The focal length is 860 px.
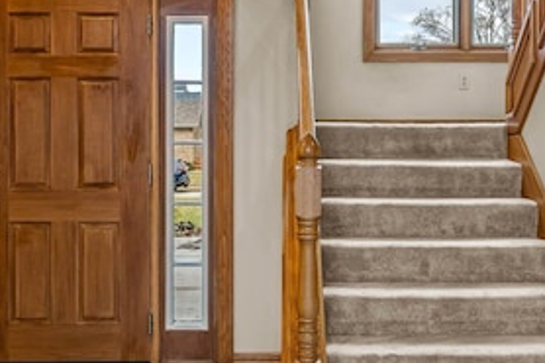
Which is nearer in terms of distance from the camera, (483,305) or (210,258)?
(483,305)

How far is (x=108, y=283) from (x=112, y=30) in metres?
1.35

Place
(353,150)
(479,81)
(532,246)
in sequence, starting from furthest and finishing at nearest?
(479,81) > (353,150) > (532,246)

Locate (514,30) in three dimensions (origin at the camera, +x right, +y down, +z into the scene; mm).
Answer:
(1322, -824, 4585)

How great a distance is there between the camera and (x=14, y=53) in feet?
15.3

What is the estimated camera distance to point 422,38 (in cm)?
595

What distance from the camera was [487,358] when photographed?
3.21m

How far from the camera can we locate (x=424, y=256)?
12.2ft

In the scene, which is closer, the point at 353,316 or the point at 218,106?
the point at 353,316

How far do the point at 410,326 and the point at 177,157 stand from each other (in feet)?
5.80

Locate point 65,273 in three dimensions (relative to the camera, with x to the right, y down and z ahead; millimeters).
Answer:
(-1100, 488, 4676)

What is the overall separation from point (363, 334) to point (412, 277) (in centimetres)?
40

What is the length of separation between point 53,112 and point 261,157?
3.76 ft

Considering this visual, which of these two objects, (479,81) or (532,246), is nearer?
(532,246)

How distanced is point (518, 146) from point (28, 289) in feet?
8.83

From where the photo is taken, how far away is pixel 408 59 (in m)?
5.85

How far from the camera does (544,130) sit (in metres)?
3.96

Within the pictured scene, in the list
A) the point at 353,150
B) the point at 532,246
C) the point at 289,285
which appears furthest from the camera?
the point at 353,150

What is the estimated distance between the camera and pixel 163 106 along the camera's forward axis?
15.2ft

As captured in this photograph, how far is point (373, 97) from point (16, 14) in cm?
242

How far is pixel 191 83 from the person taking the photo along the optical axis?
4.65 m

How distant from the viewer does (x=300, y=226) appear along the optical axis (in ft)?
9.75

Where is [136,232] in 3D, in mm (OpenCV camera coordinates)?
(-723, 269, 4645)
